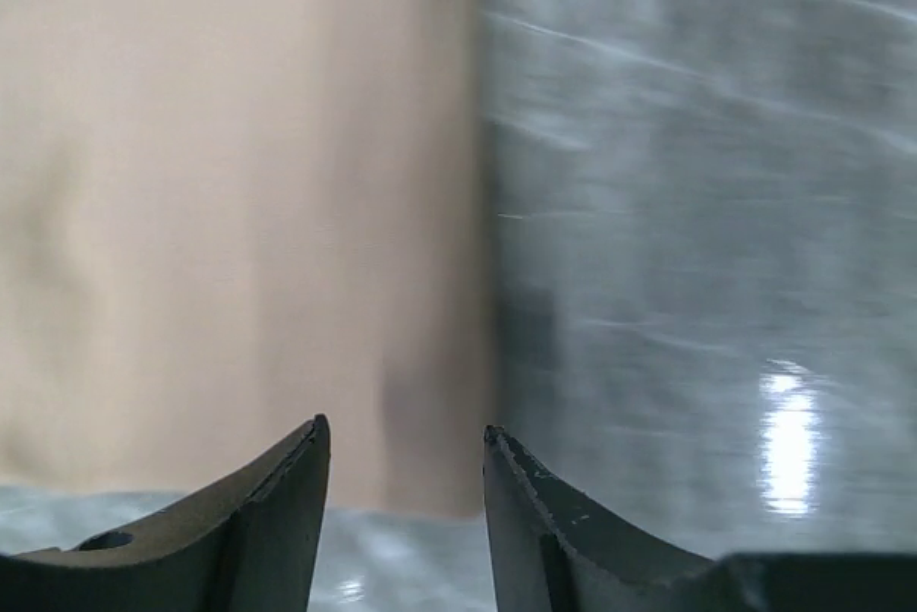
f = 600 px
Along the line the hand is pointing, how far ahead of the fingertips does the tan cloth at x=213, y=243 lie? Around 3.8 inches.
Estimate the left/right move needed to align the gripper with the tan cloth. 3.0 inches left.
